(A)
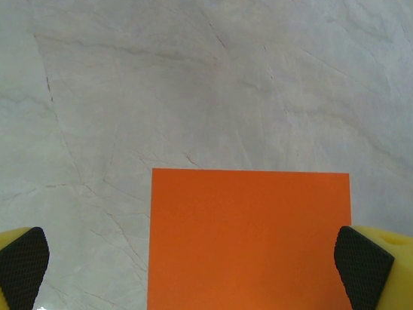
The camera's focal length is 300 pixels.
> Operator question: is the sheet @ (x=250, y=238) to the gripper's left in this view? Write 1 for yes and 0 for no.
0
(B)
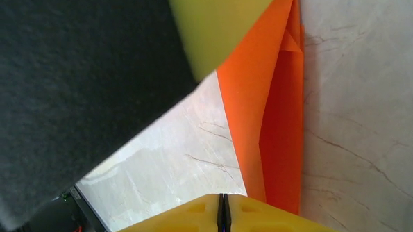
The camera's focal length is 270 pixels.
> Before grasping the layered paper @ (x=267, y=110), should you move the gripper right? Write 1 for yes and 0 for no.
1
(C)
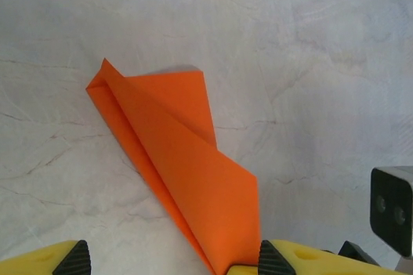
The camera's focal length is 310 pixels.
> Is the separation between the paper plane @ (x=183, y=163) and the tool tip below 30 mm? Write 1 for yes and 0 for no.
0
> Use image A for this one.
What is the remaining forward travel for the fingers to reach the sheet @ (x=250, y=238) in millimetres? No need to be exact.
approximately 108 mm
